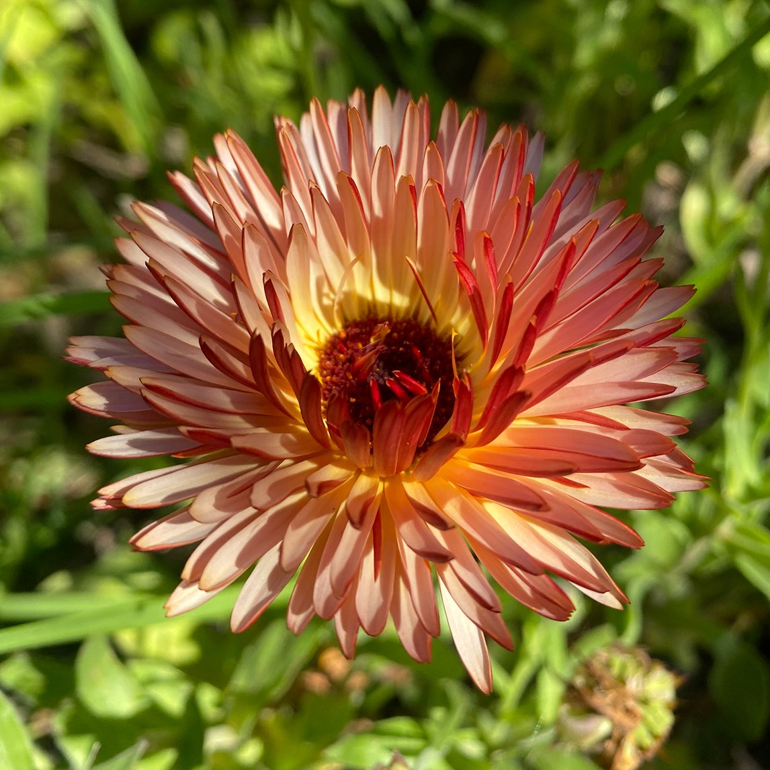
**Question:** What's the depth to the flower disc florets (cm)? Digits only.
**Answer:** 13.1

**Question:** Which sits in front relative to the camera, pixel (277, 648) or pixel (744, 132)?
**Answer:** pixel (277, 648)

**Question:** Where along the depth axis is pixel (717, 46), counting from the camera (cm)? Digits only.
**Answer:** 14.0

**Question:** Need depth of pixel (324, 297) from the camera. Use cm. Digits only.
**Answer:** 12.5

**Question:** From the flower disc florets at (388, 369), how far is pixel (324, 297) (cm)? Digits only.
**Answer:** 1.2

